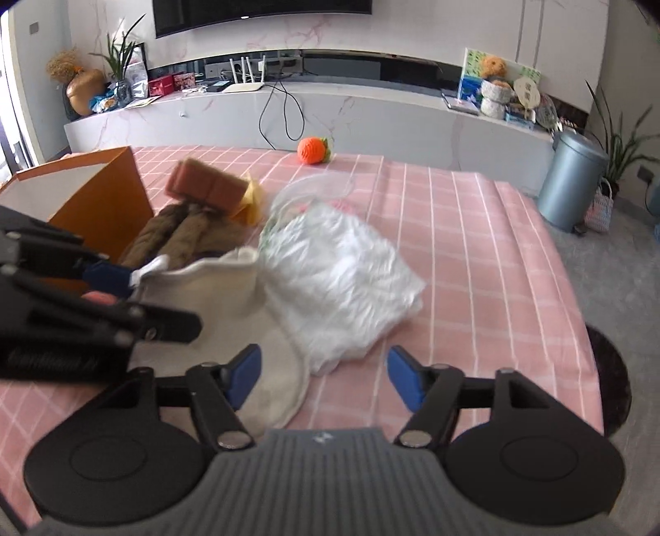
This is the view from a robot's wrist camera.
**Question:** So which is further, pixel (x=101, y=137) or pixel (x=386, y=210)?
**Answer:** pixel (x=101, y=137)

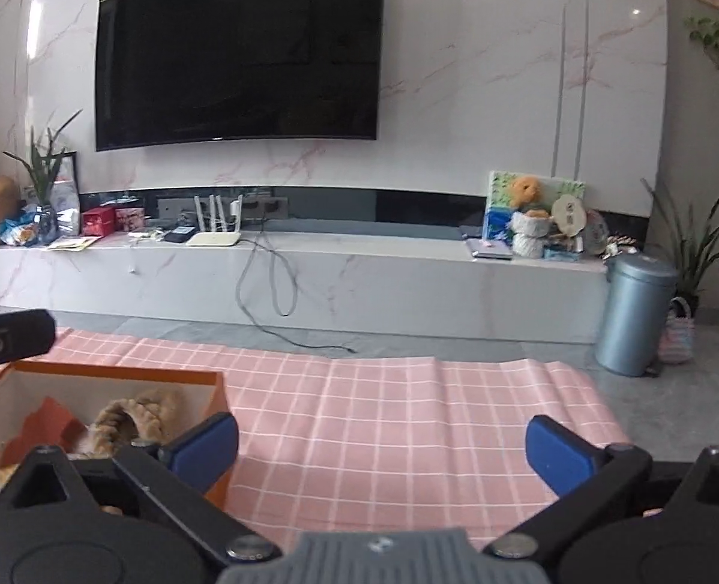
**Question:** So which is further, pixel (x=232, y=371) or pixel (x=285, y=140)?
**Answer:** pixel (x=285, y=140)

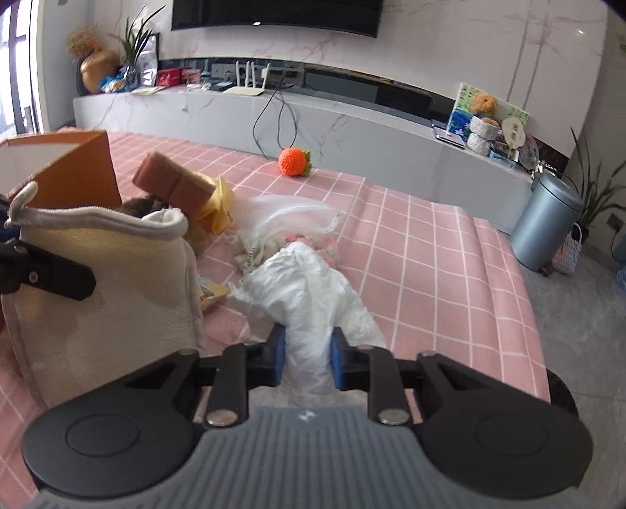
**Question:** So which is further, pixel (x=422, y=27) or pixel (x=416, y=338)?
**Answer:** pixel (x=422, y=27)

